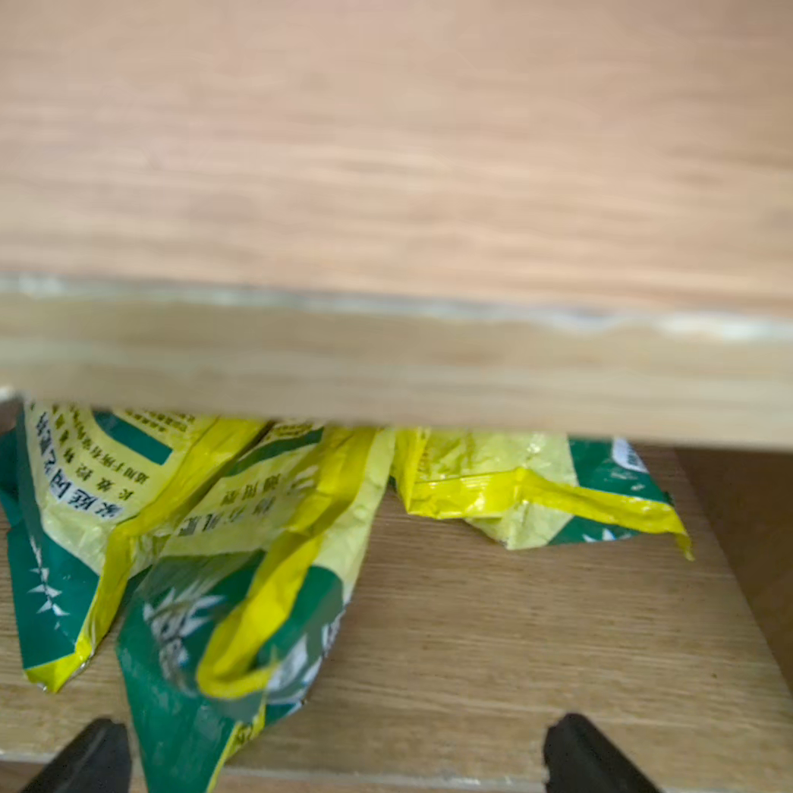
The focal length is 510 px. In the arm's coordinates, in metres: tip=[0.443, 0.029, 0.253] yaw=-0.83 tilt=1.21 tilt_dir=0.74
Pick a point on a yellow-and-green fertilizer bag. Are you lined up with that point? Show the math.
Yellow-and-green fertilizer bag: pixel (237, 590)
Where the gripper would land if it went straight down: (332, 748)
Gap right in the image ≈ -0.019 m
Gap up in the image ≈ 0.020 m
Image right, in the arm's axes = (cos(yaw), sin(yaw)) = (cos(-0.83), sin(-0.83)) = (0.675, -0.738)
Image up, in the arm's axes = (-sin(yaw), cos(yaw)) = (0.738, 0.675)
Move = gap right × image right + gap up × image up = -0.019 × (0.675, -0.738) + 0.020 × (0.738, 0.675) = (0.002, 0.028) m
Goal = tip + move = (0.443, 0.029) + (0.002, 0.028) = (0.445, 0.057) m
Length of the move = √(0.002² + 0.028²) = 0.028 m
Lined up (within 0.02 m)? 0.028 ≥ 0.02, so no
